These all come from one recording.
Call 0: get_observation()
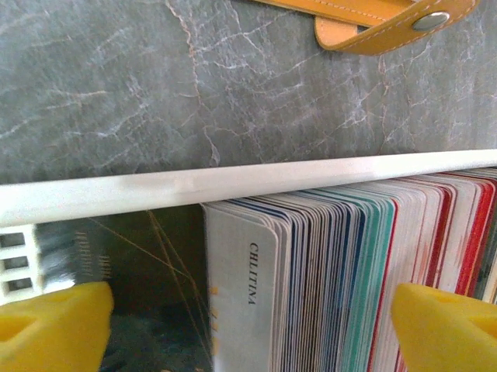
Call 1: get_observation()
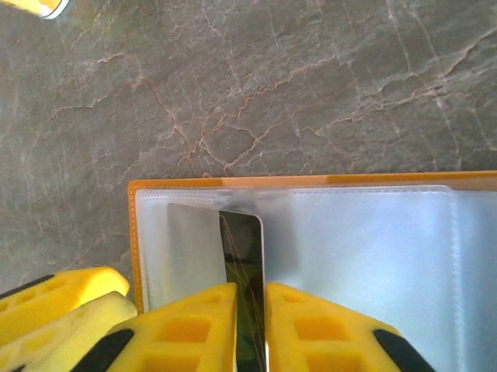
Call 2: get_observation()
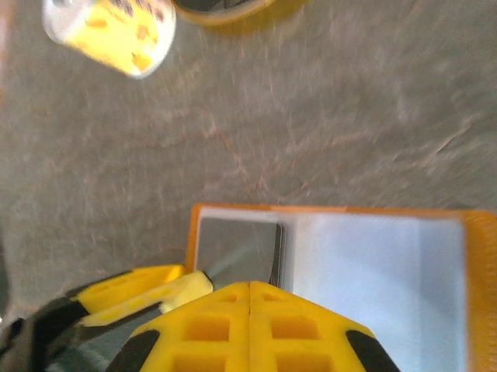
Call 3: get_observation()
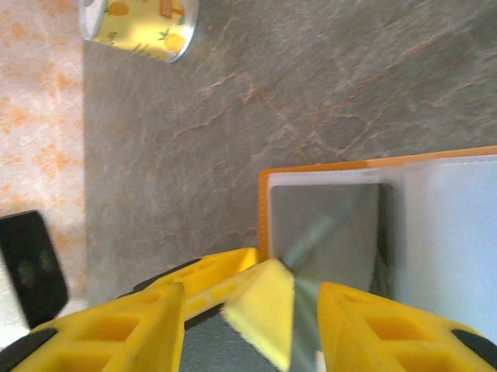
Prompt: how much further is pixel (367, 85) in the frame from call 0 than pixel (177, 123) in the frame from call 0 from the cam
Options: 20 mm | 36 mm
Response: 36 mm

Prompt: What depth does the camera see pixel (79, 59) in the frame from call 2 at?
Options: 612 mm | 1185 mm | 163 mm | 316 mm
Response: 316 mm

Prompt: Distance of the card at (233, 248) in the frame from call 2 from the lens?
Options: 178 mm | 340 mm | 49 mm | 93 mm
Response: 178 mm

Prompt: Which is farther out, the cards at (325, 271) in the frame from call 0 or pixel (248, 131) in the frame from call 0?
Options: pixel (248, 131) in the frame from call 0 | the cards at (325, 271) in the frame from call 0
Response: pixel (248, 131) in the frame from call 0

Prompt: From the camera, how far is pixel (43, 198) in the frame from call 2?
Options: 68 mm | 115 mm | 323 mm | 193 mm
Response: 323 mm

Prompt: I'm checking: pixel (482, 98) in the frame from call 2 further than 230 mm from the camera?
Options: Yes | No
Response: No

